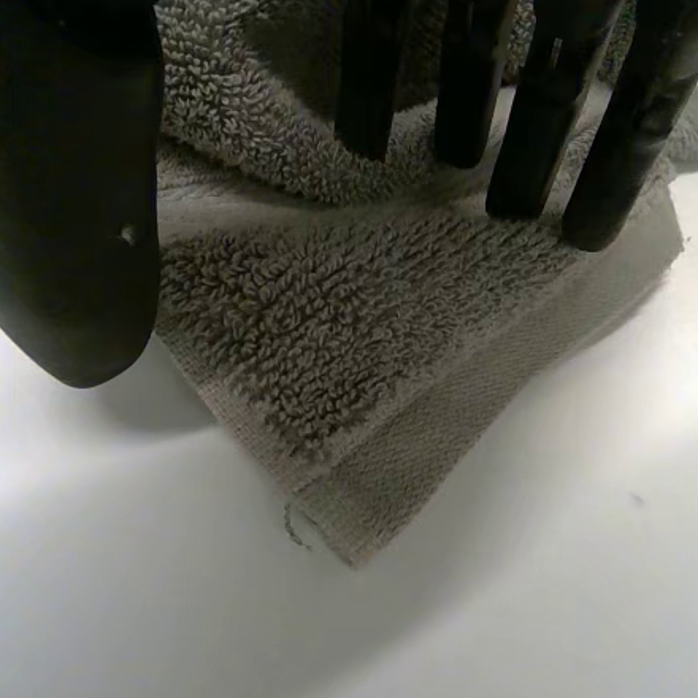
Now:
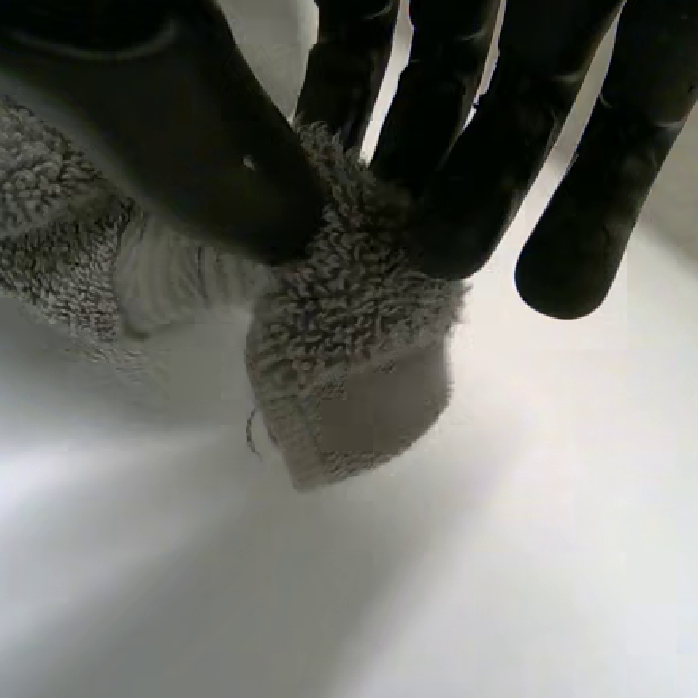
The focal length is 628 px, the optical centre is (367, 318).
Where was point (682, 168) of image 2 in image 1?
out of view
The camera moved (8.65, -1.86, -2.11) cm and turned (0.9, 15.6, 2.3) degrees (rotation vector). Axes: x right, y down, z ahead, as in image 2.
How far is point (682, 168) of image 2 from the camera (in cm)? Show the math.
Same point in image 1: out of view, so can't triangulate
Estimated depth ~ 65.9 cm
